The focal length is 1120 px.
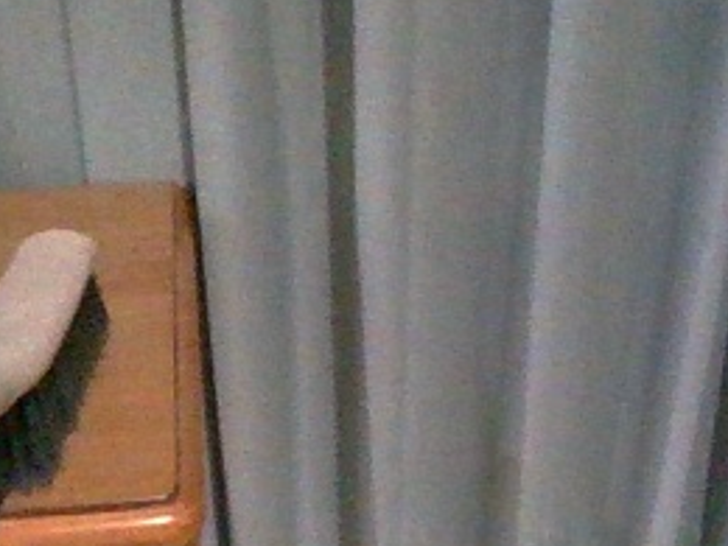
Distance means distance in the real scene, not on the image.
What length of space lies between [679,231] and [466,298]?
16.8 cm

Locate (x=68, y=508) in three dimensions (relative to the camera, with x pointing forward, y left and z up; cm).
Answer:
(42.4, 11.4, -9.1)

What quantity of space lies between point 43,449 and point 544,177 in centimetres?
44.1

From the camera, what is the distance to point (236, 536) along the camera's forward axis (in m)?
0.862

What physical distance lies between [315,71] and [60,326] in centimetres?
34.0

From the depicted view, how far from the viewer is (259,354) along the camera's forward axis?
0.825 meters

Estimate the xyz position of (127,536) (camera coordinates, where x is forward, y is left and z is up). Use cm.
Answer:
(42.1, 9.1, -10.1)

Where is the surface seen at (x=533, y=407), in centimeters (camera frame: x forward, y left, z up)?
(86.8, -13.3, -10.6)

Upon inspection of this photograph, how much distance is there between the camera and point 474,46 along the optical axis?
31.78 inches

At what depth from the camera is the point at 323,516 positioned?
3.042 ft

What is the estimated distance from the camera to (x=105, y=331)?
56.0 cm

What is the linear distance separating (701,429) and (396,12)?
46.6 cm

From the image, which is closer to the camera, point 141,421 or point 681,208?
point 141,421

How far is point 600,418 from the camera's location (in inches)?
37.10

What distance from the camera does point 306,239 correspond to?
0.819 meters

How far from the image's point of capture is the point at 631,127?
0.831 m

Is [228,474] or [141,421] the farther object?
[228,474]

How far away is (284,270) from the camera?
32.31 inches

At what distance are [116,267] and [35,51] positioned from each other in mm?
194

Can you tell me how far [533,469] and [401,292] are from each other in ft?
0.674
